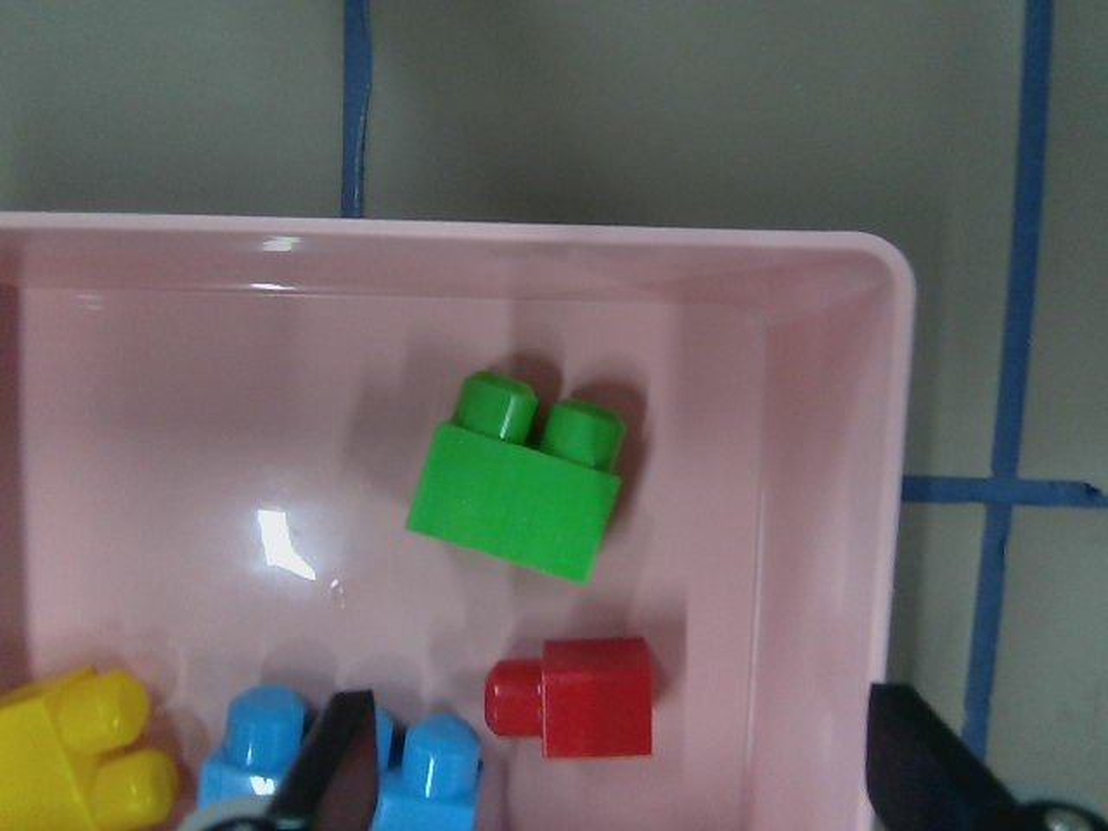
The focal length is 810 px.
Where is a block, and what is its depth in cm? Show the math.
Location: (506, 497)
Opposite edges: (432, 445), (613, 503)
Size in pixels = sqrt((613 - 432)^2 + (503 - 445)^2) = 190 px
Actual size: about 6.5 cm
Depth = focal length * actual size / size in pixels = 810 * 6.5 / 190 = 27.7 cm
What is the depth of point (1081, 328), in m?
0.299
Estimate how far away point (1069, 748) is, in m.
0.312
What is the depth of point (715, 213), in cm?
29.8
